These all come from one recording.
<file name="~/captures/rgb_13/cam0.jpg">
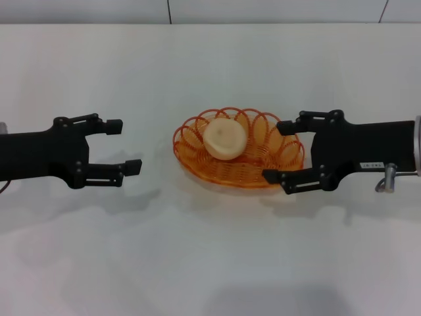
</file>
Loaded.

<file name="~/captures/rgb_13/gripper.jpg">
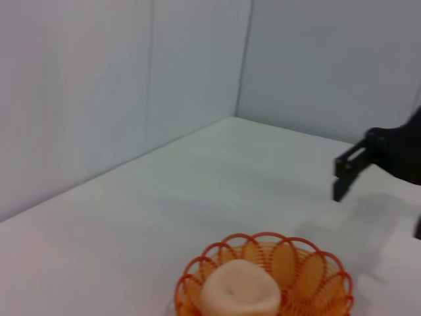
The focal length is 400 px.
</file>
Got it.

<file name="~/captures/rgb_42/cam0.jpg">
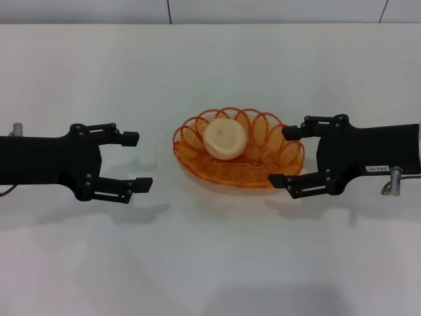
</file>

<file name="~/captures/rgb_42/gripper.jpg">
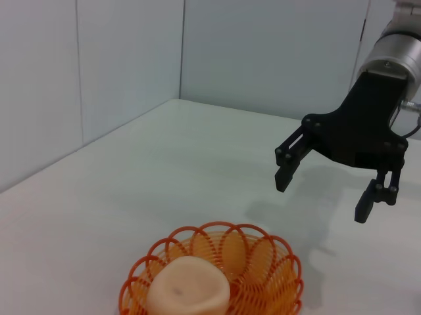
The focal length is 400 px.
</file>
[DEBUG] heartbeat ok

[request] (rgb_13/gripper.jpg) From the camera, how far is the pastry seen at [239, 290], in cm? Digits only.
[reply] 31.5
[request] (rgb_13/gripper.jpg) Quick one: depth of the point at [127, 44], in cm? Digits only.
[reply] 58.3
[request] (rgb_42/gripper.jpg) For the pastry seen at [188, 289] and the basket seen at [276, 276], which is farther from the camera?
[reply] basket
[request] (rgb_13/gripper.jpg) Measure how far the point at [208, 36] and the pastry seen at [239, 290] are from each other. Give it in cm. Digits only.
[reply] 57.9
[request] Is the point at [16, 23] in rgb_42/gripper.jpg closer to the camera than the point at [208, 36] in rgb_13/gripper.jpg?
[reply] yes
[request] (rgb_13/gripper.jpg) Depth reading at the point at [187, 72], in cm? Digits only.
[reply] 75.1
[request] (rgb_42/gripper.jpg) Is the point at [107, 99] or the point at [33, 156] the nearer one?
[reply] point at [33, 156]
